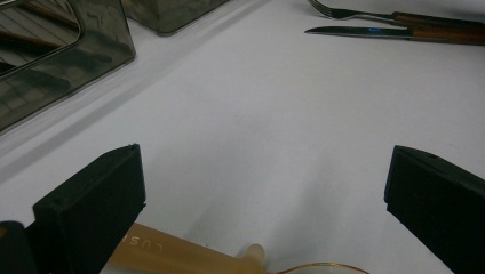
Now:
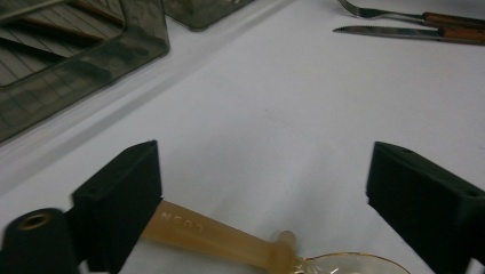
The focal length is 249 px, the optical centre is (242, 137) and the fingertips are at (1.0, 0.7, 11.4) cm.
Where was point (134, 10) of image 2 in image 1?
[91, 14]
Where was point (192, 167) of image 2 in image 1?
[157, 180]
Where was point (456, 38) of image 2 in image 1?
[425, 37]
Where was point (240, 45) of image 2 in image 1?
[210, 49]
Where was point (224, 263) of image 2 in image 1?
out of view
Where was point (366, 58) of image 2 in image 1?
[339, 59]
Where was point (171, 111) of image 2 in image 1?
[136, 120]
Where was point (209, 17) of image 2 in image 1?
[178, 21]
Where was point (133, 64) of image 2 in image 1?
[95, 72]
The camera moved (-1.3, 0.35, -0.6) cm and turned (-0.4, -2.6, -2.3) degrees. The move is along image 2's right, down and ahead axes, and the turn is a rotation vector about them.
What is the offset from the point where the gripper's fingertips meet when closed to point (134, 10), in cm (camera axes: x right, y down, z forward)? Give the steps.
Match in image 1: (91, 14)
Lens distortion: small
Without the rotation = (91, 14) rotated by (0.4, 2.6, 2.3) degrees = (110, 9)
Disparity in x = 110 - 134 = -24 px
Pixels from centre = 110 - 242 = -132 px
Depth = (focal length · move right - pixels from centre · move ahead) / disparity = (249 · (-1.3) - (-132) · (-0.6)) / (-24) = (-323.7 - 79.2) / (-24) = -402.9 / (-24) = 16.8 cm
Right of the camera = (x - centre x) · depth / focal length = (134 - 242) · 16.8 / 249 = -7.3 cm
Down from the camera = (y - centre y) · depth / focal length = (10 - 137) · 16.8 / 249 = -8.6 cm
Offset = (right, down, depth) - fingertips = (-7.3, -8.6, 16.8) - (1.0, 0.7, 11.4) = (-8.3, -9.3, 5.4) cm
Between the fingers? no
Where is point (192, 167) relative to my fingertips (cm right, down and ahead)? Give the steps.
Match in image 1: (157, 180)
Lens distortion: small
Without the rotation = (157, 180) rotated by (0.4, 2.6, 2.3) degrees = (168, 174)
Disparity in x = 168 - 192 = -24 px
Pixels from centre = 168 - 242 = -74 px
Depth = (focal length · move right - pixels from centre · move ahead) / disparity = (249 · (-1.3) - (-74) · (-0.6)) / (-24) = (-323.7 - 44.4) / (-24) = -368.1 / (-24) = 15.3 cm
Right of the camera = (x - centre x) · depth / focal length = (192 - 242) · 15.3 / 249 = -3.1 cm
Down from the camera = (y - centre y) · depth / focal length = (167 - 137) · 15.3 / 249 = 1.8 cm
Offset = (right, down, depth) - fingertips = (-3.1, 1.8, 15.3) - (1.0, 0.7, 11.4) = (-4.1, 1.1, 3.9) cm
Between the fingers? no
